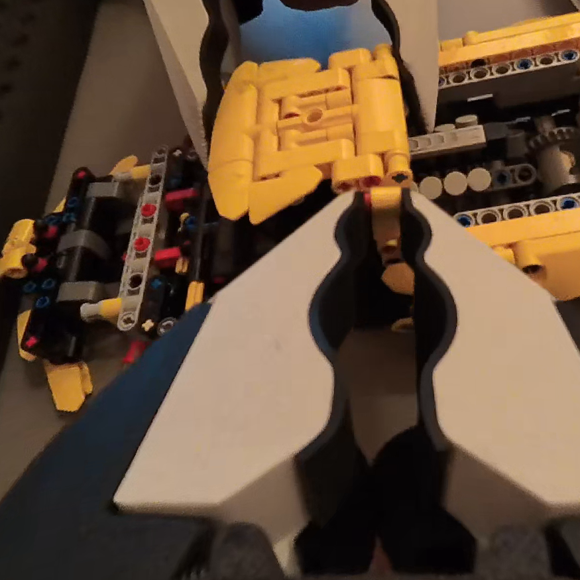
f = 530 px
At what distance from the camera does the spot at (209, 156) appear?
a. 26 cm
b. 17 cm

b

Pick the farther one: the spot at (203, 188) or the spot at (259, 306).
a. the spot at (203, 188)
b. the spot at (259, 306)

a

Where along the depth axis is the spot at (28, 294), counting from the camera?
a. 23 cm
b. 16 cm
c. 11 cm
d. 34 cm

a

Determine the distance from the spot at (203, 188) to the spot at (292, 388).
a. 14 cm
b. 2 cm
c. 4 cm
d. 8 cm

a

